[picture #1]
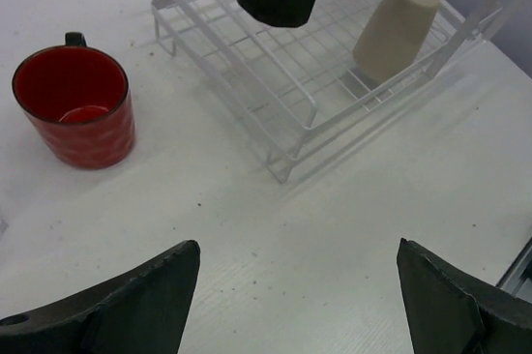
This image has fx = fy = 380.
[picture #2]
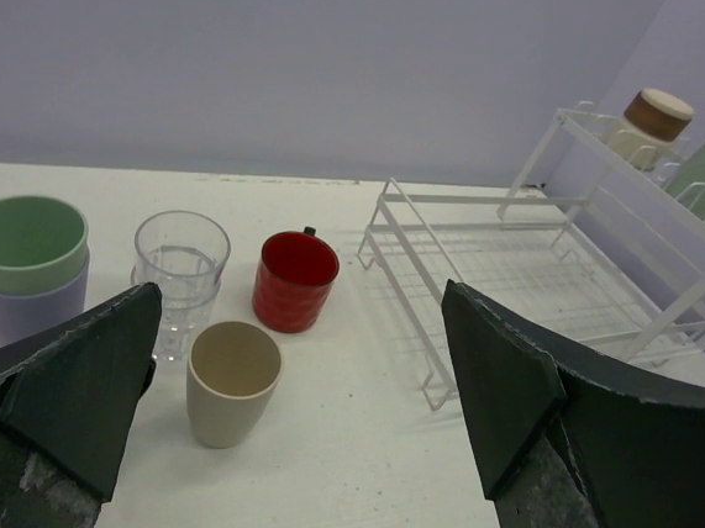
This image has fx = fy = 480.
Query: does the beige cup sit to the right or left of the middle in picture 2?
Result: left
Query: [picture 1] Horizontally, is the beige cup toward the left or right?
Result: right
